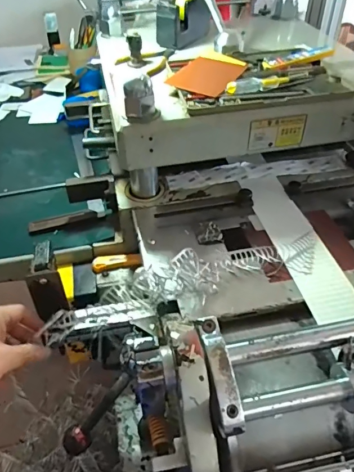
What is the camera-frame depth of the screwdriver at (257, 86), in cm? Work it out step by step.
Edge pixels: (225, 89), (290, 80)
True size across the view: about 9.8 cm
Size in the image = sqrt((290 - 225)^2 + (89 - 80)^2) = 66 px
Focal length: about 400 px
Depth = focal length * true size / size in the image = 400 * 9.8 / 66 = 59.4 cm
